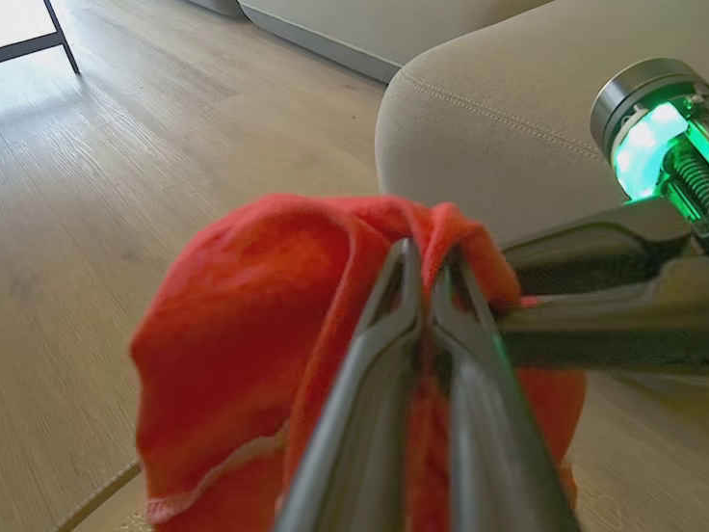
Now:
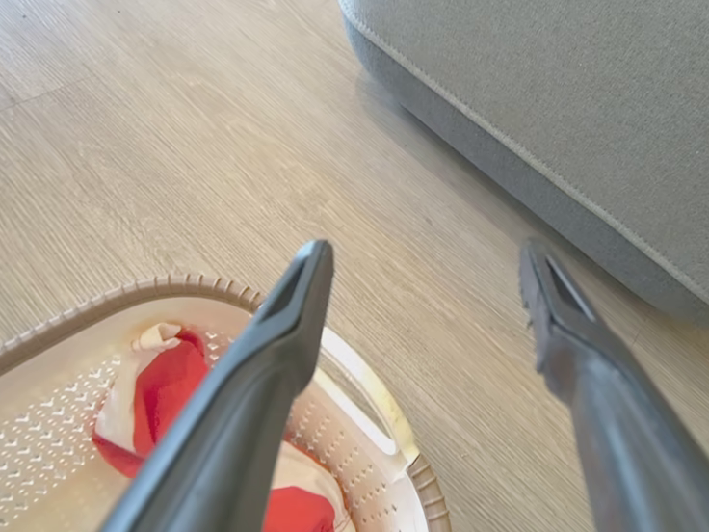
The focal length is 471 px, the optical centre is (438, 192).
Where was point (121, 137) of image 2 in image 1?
hidden
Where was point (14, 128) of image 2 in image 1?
hidden
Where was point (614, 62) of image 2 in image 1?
[528, 218]
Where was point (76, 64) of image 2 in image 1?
hidden
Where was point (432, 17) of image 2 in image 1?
[428, 202]
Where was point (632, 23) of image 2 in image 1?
[530, 195]
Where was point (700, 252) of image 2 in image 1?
hidden
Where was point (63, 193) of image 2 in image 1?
hidden
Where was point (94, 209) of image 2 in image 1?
hidden
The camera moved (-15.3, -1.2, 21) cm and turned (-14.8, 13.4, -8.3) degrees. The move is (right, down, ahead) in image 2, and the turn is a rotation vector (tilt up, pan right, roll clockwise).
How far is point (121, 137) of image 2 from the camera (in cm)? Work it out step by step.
Match in image 1: hidden, so can't triangulate
Depth by eye ≈ 46.8 cm
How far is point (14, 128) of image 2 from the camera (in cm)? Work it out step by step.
Match in image 1: hidden, so can't triangulate
Depth by eye ≈ 43.9 cm
